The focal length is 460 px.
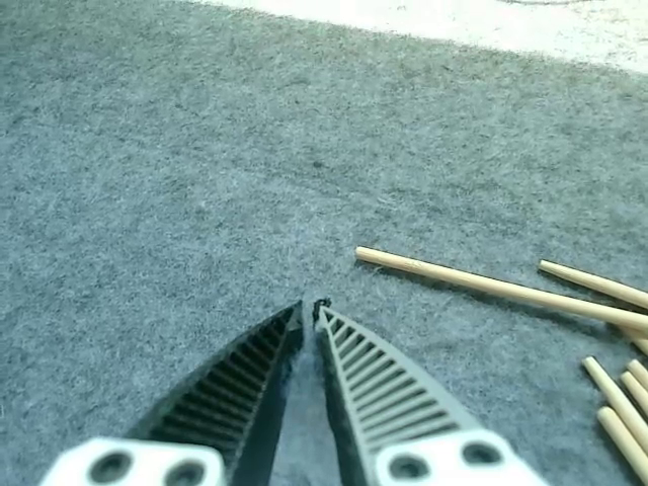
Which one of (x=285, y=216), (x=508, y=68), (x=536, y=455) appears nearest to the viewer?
(x=536, y=455)

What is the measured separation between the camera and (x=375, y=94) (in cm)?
25.0

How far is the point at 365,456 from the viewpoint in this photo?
78mm

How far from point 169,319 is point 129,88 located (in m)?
0.16

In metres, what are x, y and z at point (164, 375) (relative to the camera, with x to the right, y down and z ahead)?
(-0.066, 0.055, 0.191)

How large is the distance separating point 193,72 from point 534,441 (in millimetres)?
263

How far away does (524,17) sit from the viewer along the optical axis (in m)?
0.26

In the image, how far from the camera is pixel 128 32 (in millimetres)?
316

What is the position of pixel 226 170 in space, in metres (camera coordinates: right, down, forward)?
(-0.051, -0.038, 0.241)

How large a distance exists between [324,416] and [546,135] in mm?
164

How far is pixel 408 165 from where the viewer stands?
0.22 meters

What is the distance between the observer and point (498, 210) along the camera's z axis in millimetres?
203

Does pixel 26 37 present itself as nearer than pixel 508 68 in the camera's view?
No

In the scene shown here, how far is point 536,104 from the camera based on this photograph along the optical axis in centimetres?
22.9

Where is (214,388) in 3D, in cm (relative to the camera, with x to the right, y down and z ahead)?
(-2.3, 3.0, 9.5)

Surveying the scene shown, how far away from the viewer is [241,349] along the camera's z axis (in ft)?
0.37

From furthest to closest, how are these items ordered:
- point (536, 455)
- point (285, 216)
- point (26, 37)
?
point (26, 37) → point (285, 216) → point (536, 455)

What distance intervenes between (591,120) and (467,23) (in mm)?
95

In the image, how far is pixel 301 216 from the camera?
0.716 ft

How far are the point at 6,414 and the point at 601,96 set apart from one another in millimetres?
309

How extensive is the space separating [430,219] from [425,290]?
3.5cm

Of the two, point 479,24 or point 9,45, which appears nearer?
point 479,24

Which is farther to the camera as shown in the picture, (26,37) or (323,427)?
(26,37)
